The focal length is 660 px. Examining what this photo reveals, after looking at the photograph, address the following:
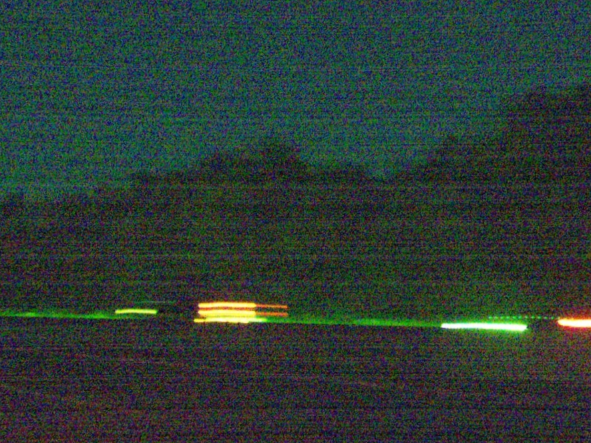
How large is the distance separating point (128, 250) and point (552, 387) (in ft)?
177

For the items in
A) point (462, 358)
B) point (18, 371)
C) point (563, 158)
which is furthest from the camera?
point (563, 158)

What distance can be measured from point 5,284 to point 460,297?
56.8 meters

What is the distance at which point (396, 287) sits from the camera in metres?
38.9

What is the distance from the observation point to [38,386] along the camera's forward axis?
38.2 feet

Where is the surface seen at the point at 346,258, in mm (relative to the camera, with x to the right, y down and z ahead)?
(3143, 2211, 40517)

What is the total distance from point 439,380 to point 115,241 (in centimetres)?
5292

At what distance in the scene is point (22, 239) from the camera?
75592 millimetres

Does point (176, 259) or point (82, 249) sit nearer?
point (176, 259)

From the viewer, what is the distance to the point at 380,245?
3894cm

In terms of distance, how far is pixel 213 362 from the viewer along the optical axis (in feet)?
49.5

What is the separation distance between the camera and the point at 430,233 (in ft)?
125

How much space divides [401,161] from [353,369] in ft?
170

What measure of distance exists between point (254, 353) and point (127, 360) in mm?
3193

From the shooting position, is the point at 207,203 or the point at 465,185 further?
the point at 207,203

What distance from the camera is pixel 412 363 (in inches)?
481

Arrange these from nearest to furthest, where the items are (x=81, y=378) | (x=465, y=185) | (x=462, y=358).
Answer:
(x=462, y=358), (x=81, y=378), (x=465, y=185)

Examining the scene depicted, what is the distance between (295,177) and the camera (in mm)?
52230

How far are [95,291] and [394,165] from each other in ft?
98.6

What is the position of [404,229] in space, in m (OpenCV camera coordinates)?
(6.46, 0.49, 39.10)

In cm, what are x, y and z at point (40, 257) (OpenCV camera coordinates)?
(-2737, 389, 7300)

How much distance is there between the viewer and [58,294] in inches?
2661

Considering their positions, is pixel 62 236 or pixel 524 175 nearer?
pixel 524 175
